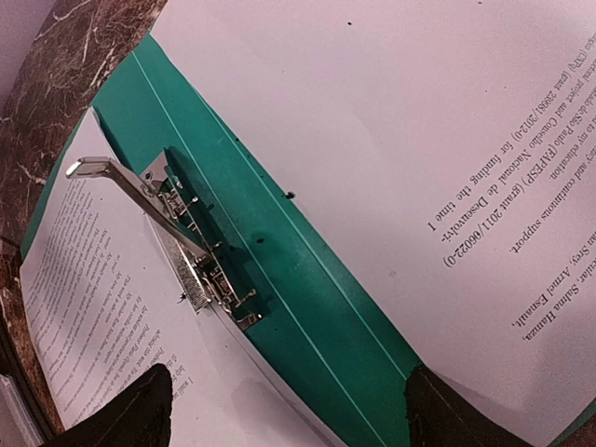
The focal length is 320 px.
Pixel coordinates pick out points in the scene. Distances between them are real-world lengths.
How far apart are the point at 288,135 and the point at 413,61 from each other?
58 mm

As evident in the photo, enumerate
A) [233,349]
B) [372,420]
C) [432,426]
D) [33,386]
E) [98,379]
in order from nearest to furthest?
[432,426], [372,420], [233,349], [98,379], [33,386]

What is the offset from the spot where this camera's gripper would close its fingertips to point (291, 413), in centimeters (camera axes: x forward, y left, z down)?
(1.4, 0.0, 2.0)

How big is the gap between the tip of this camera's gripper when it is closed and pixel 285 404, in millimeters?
23

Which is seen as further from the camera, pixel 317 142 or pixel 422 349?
pixel 317 142

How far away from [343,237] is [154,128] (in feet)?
0.401

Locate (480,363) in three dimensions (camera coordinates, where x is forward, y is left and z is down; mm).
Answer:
(85, -62, 46)

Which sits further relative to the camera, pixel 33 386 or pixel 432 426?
pixel 33 386

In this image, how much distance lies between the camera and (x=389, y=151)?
0.106m

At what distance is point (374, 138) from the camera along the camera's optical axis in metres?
0.109

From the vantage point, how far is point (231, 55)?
0.473 ft

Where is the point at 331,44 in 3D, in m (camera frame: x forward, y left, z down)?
(0.121, -0.018, -0.077)

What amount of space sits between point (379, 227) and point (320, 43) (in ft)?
0.274

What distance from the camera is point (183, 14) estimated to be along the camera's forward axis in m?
0.171

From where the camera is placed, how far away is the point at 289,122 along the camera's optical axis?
0.409 ft

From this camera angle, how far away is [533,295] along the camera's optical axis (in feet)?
0.262

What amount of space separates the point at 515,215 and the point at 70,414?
12.01 inches

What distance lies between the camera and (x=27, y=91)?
1.081 feet

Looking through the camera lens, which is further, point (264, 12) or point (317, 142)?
point (264, 12)

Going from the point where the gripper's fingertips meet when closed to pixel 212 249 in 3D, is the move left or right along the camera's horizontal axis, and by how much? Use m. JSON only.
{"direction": "left", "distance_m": 0.031}

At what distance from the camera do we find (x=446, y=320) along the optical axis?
0.300ft

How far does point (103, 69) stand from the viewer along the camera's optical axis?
212 mm

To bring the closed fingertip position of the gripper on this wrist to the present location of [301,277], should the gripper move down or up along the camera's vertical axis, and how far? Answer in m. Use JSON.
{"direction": "up", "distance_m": 0.032}

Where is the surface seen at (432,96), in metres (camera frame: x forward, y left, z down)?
(0.101, -0.052, -0.046)

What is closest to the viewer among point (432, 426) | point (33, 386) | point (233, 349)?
point (432, 426)

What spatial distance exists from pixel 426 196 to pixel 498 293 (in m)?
0.041

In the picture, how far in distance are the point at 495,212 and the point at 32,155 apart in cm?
40.0
